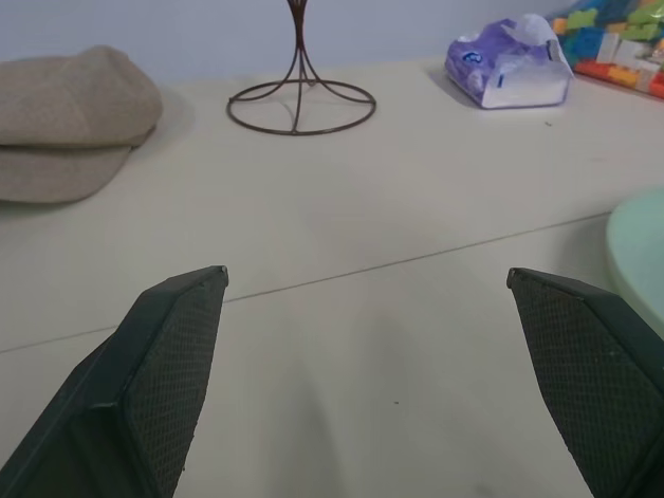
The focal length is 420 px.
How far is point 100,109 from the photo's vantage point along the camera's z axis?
1.054 ft

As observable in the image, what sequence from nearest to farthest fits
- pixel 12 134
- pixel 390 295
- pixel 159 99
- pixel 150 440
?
pixel 150 440 → pixel 390 295 → pixel 12 134 → pixel 159 99

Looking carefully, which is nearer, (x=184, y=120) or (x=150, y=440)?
(x=150, y=440)

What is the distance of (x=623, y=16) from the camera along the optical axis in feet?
1.542

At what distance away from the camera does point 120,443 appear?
0.058 meters

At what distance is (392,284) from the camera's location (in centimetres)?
23.0

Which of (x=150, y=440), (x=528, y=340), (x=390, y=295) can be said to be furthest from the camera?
(x=390, y=295)

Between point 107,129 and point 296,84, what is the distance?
23.9 centimetres

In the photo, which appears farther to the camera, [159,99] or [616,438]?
[159,99]

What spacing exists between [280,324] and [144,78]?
0.283 meters

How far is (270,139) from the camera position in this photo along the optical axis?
38.3 centimetres

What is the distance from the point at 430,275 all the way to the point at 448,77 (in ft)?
1.237

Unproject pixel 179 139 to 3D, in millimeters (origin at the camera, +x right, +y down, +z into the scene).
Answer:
(-141, -101, 382)

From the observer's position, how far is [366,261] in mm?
245

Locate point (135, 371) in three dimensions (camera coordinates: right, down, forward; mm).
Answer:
(-28, 18, 60)

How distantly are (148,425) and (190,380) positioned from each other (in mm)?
16

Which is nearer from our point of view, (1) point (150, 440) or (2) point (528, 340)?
(1) point (150, 440)

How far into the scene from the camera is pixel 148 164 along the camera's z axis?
0.343 m

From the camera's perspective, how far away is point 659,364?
0.062 m

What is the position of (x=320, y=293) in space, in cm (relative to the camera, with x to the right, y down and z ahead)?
(-0.6, 2.4, 22.7)

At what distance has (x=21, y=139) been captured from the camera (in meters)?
0.280

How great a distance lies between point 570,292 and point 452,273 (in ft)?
0.518

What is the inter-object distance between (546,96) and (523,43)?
2.29 inches
